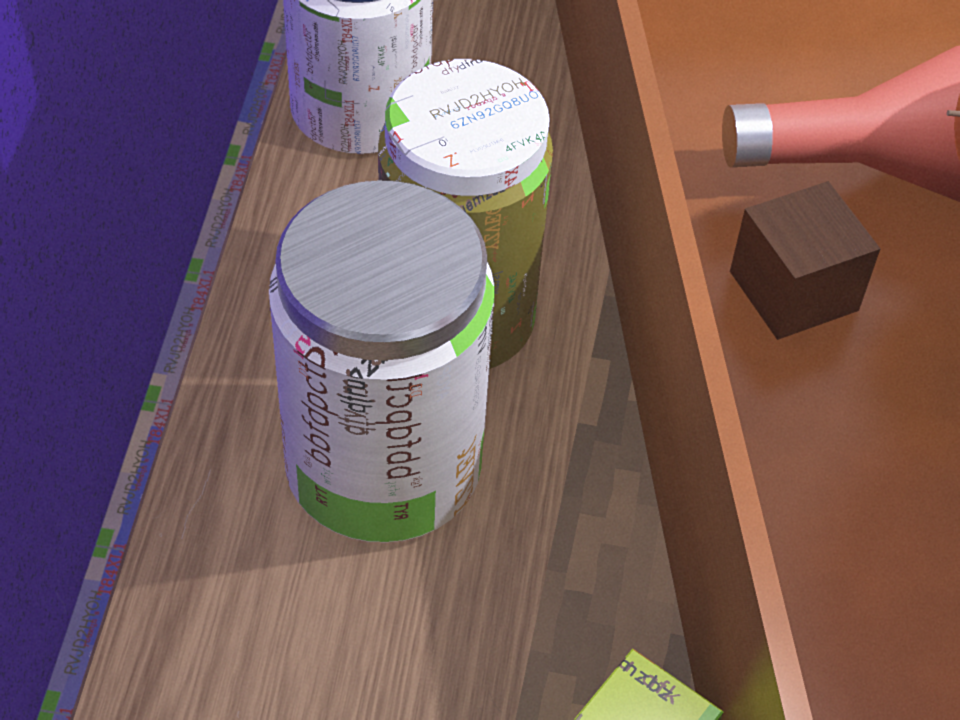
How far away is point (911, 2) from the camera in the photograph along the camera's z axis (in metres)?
0.950

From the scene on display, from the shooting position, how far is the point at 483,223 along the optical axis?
0.699 meters

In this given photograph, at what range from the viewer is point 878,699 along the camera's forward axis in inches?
27.32

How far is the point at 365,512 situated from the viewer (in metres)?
0.707

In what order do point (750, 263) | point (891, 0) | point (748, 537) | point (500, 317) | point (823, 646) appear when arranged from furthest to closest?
point (891, 0)
point (750, 263)
point (500, 317)
point (823, 646)
point (748, 537)

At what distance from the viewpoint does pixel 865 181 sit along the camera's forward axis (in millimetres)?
867

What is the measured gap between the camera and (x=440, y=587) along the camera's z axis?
72.0cm

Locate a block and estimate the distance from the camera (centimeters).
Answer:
(803, 259), 77.4 centimeters

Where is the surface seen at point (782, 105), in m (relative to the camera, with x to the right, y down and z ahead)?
(0.145, -0.122, 0.824)

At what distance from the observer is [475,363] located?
2.161ft

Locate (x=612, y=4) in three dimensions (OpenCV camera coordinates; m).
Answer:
(0.060, -0.161, 0.778)

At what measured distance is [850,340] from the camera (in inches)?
31.68

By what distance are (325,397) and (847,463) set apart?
0.251m

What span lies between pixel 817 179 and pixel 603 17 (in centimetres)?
14.7

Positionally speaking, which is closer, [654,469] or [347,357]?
[347,357]

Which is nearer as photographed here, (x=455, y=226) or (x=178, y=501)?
(x=455, y=226)

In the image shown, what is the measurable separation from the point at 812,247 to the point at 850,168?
4.35 inches

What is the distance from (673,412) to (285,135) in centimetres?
28.2
